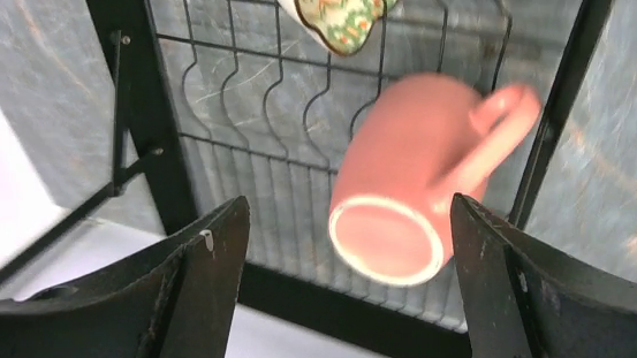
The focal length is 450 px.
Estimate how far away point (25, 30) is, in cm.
41.5
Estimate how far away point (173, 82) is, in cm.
35.7
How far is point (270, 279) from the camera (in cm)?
45.2
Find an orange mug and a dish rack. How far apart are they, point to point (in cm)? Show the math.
Orange mug: at (431, 142), depth ≈ 22.2 cm
Dish rack: at (239, 107), depth ≈ 36.9 cm
Gap in the image plane ≈ 13.5 cm
Depth gap = 36.9 − 22.2 = 14.7 cm
Distance = √(gap in the image plane² + depth gap²) = √(13.5² + 14.7²) = 20.0 cm
